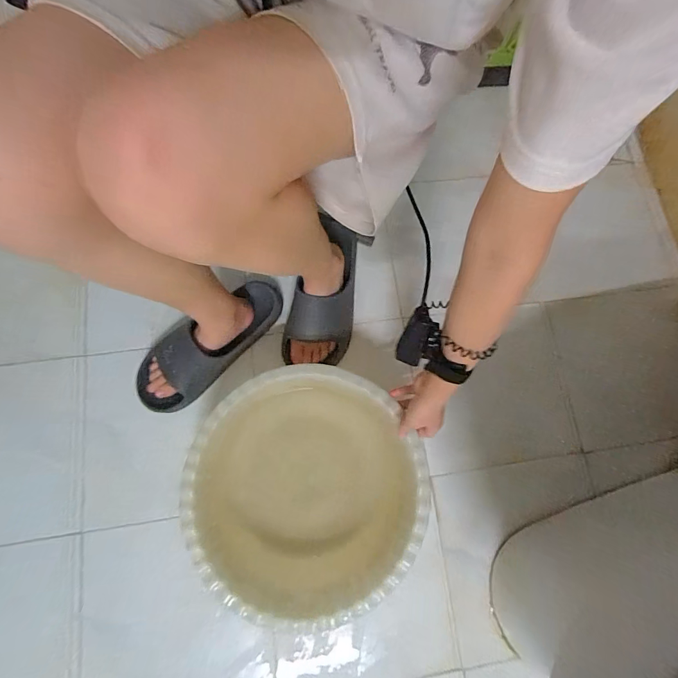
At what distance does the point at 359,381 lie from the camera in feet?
1.885

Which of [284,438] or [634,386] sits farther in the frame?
[634,386]

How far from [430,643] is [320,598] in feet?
0.704

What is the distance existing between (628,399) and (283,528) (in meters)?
0.768

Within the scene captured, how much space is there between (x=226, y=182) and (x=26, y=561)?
69.8 cm

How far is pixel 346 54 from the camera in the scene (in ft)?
0.863

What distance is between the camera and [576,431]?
709mm

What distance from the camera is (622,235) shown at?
0.857m

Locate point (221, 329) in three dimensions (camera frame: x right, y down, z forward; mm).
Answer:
(-193, -16, 604)

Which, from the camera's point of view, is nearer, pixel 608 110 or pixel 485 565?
pixel 608 110

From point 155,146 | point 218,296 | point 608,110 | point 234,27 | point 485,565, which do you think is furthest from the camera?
point 485,565

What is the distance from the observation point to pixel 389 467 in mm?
688

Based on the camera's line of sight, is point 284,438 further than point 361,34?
Yes

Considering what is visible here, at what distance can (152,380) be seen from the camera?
64.6 centimetres

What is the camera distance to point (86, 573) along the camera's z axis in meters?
0.606

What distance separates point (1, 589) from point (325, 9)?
0.854 meters

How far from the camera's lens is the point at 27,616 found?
577 millimetres

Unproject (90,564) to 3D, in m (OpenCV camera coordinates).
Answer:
(-0.398, 0.360, 0.613)

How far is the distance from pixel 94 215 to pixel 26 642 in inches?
26.48

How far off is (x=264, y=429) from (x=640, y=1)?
63.8 cm

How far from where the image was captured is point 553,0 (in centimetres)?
16.0

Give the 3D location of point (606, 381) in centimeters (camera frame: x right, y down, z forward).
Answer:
(61.9, 9.8, 84.7)

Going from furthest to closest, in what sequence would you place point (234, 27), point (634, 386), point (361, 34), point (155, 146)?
point (634, 386)
point (361, 34)
point (234, 27)
point (155, 146)
